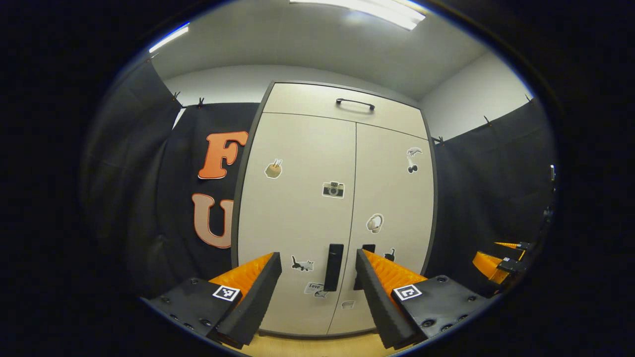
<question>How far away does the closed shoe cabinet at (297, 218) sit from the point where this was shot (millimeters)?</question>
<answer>333 mm</answer>
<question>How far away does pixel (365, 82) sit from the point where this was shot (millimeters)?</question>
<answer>1644 mm</answer>
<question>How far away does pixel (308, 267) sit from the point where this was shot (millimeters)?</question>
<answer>313 mm</answer>
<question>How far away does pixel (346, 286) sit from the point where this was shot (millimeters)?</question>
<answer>309 mm</answer>
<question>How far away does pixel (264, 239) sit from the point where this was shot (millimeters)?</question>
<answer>318 mm</answer>
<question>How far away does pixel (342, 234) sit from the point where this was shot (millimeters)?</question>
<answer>332 mm</answer>
